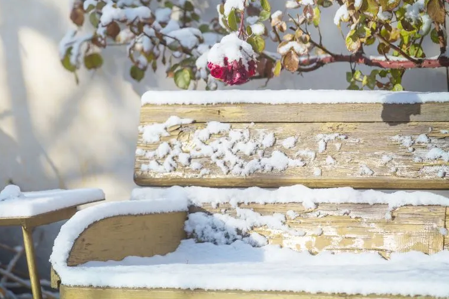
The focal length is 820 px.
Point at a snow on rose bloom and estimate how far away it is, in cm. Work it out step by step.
Location: (232, 61)
Edges: (216, 43), (249, 79)
Size in the image = √((249 - 216)² + (79 - 43)²) = 49 px
Real size ≈ 12.7 cm
Depth = focal length × real size / size in the image = 820 × 12.7 / 49 = 212.5 cm
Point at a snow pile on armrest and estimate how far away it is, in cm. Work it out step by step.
Location: (102, 214)
Edges: (54, 243), (182, 197)
Size in the image = √((182 - 54)² + (243 - 197)²) = 136 px
Real size ≈ 33.4 cm
Depth = focal length × real size / size in the image = 820 × 33.4 / 136 = 201.4 cm
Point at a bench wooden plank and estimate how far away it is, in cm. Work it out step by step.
Location: (129, 237)
Edges: (71, 249), (182, 226)
Size in the image = √((182 - 71)² + (249 - 226)²) = 113 px
Real size ≈ 29.6 cm
Depth = focal length × real size / size in the image = 820 × 29.6 / 113 = 214.8 cm
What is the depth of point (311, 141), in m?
2.341
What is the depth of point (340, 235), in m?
2.269
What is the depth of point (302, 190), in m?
2.316
